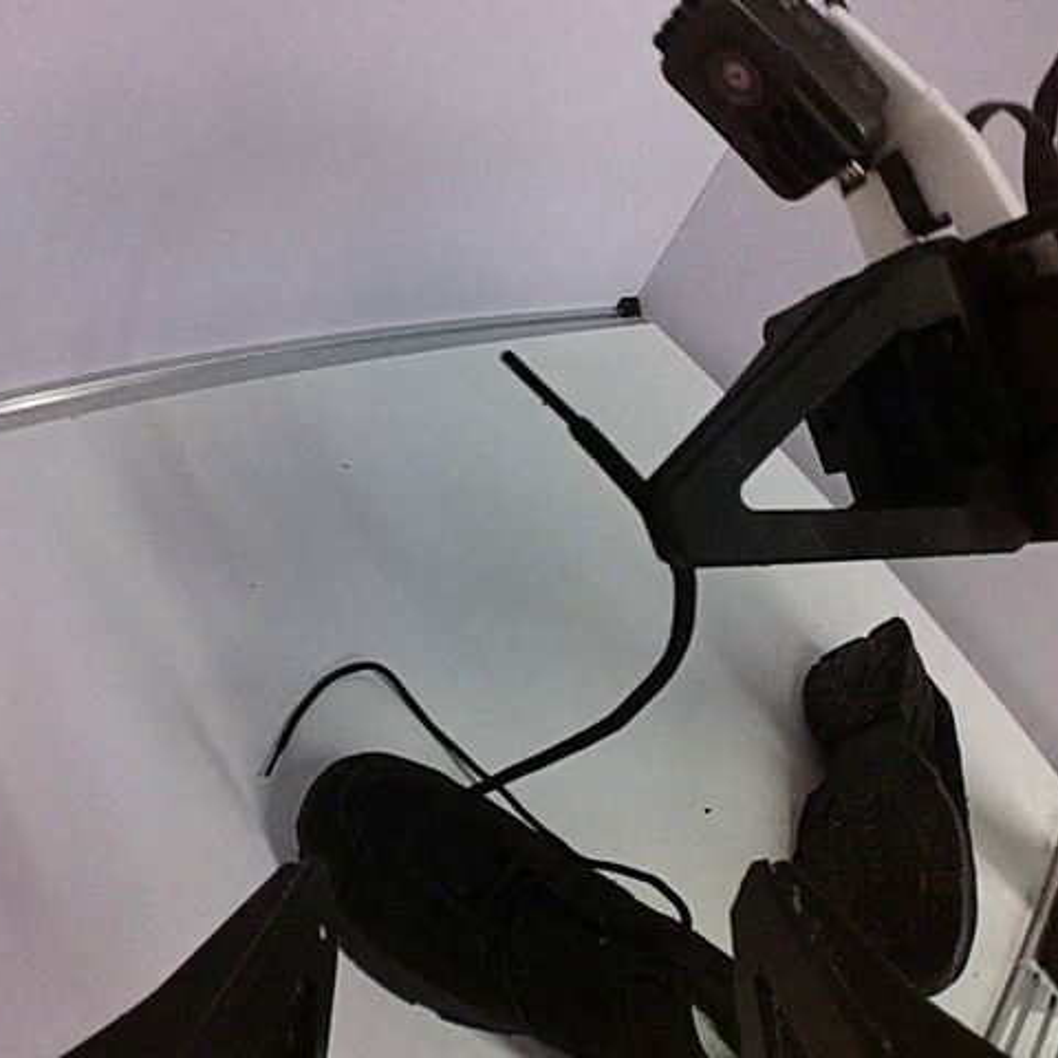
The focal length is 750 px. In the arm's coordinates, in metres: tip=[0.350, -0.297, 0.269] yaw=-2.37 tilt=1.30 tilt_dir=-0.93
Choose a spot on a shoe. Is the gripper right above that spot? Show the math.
Shoe: pixel (468, 913)
Spot straight below the gripper: (289, 1043)
Gap right in the picture: about 0.054 m
Gap up in the picture: about 0.057 m
Picture right, in the arm's axes = (cos(yaw), sin(yaw)) = (cos(-2.37), sin(-2.37)) = (-0.717, -0.697)
Picture up, in the arm's axes = (-sin(yaw), cos(yaw)) = (0.697, -0.717)
Move = gap right * picture right + gap up * picture up = 0.054 * (-0.717, -0.697) + 0.057 * (0.697, -0.717) = (0.001, -0.079) m
Target = tip + move = (0.350, -0.297) + (0.001, -0.079) = (0.351, -0.376) m
Distance to move = sqrt(0.001^2 + (-0.079)^2) = 0.079 m
Lined up (within 0.02 m)? 0.079 >= 0.02, so no
